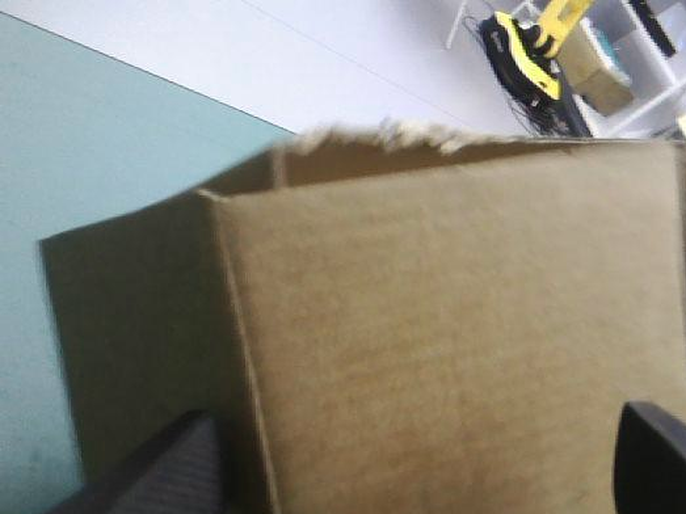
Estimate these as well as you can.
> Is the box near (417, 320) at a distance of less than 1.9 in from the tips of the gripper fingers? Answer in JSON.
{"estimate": true}
